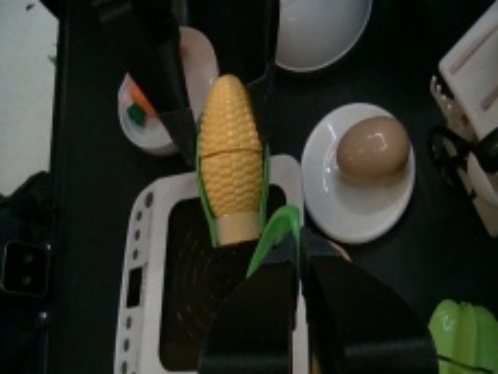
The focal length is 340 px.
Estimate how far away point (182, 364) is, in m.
0.27
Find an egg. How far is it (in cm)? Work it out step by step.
Pixel: (361, 165)
Endpoints: (336, 158), (408, 139)
Apparent span = sqrt((408 - 336)**2 + (158 - 139)**2) = 74 px
Physical span ~ 5.7 cm
Distance from the camera = focal length * physical span / apparent span = 340 * 5.7 / 74 = 26.2 cm
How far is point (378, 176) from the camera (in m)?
0.28
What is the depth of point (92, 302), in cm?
34.3
